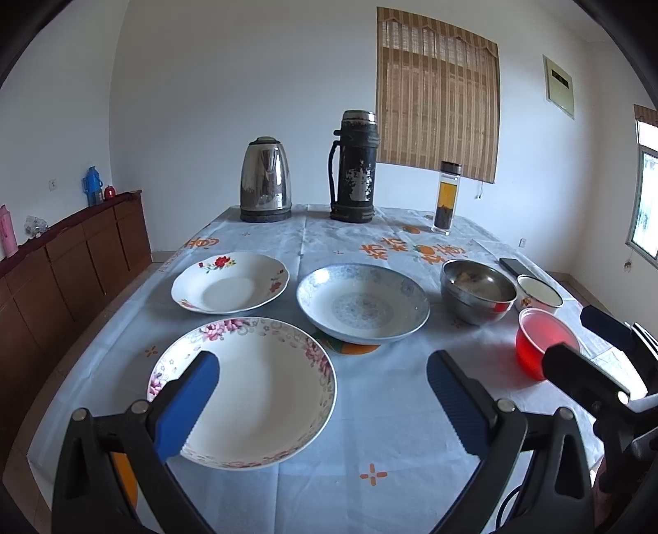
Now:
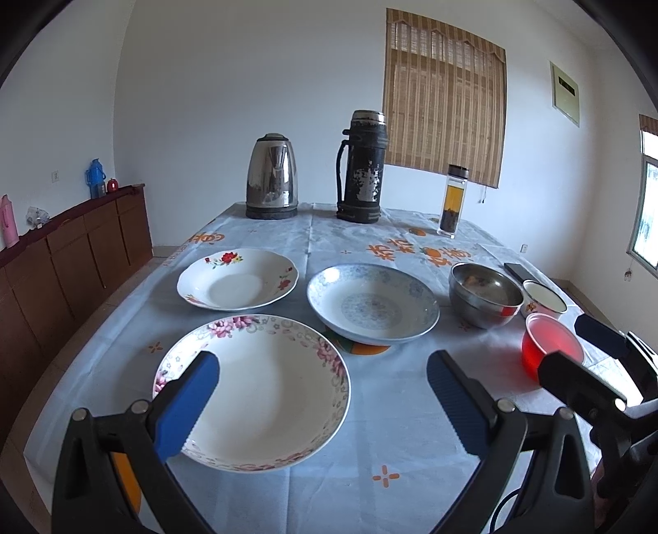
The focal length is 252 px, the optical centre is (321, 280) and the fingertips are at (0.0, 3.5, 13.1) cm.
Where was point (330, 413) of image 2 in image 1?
[316, 412]
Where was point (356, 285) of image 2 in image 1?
[347, 285]
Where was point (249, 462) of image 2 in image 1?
[238, 460]
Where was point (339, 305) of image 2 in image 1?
[329, 305]
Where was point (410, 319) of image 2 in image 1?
[400, 317]
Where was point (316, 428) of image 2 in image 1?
[303, 426]
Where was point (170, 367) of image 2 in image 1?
[164, 369]
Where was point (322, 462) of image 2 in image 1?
[309, 460]
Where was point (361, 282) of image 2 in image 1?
[352, 282]
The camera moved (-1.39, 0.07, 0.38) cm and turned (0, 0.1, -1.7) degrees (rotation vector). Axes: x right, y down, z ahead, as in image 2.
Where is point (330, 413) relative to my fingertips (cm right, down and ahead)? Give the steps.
Same point in image 1: (316, 412)
Lens distortion: too large to triangulate
Depth: about 18.3 cm
Right of the camera: about 0.7 cm
Down from the camera: about 10.7 cm
Offset = (right, down, depth) - fingertips = (0.7, 10.7, 18.3) - (0.0, 3.5, 13.1) = (0.7, 7.2, 5.2) cm
Between the fingers? no
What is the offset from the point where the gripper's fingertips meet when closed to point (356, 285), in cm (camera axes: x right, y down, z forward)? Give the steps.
Same point in image 1: (347, 285)
Lens distortion: small
Without the rotation = (347, 285) rotated by (0, -0.1, 1.7) degrees = (346, 286)
Shift in x = 346 - 356 = -10 px
Pixels from centre = 346 - 321 = 25 px
Depth = (focal length * move right - pixels from centre * move ahead) / shift = (252 * (-1.39) - 25 * 0.38) / (-10) = (-350.28 - 9.5) / (-10) = -359.78 / (-10) = 36.0 cm
Right of the camera = (x - centre x) * depth / focal length = (356 - 321) * 36.0 / 252 = 5.0 cm
Down from the camera = (y - centre y) * depth / focal length = (285 - 280) * 36.0 / 252 = 0.7 cm
Offset = (right, down, depth) - fingertips = (5.0, 0.7, 36.0) - (0.0, 3.5, 13.1) = (5.0, -2.8, 22.9) cm
Between the fingers? no
